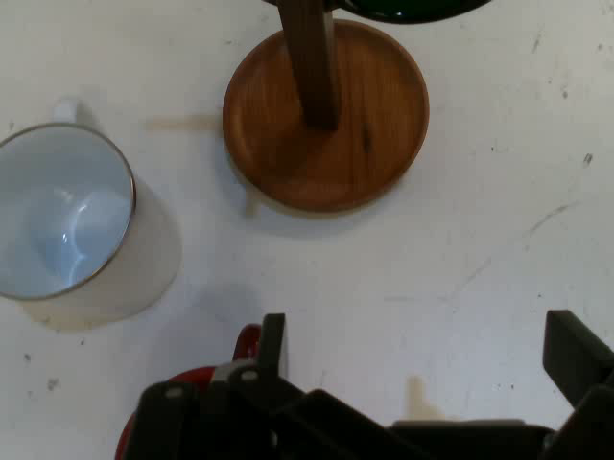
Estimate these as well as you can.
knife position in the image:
Knife not visible.
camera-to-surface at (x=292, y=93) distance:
43.8 centimetres.
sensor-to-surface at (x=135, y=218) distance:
33.8 centimetres.
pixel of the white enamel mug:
(x=67, y=230)
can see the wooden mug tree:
1.
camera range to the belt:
Not in the image.
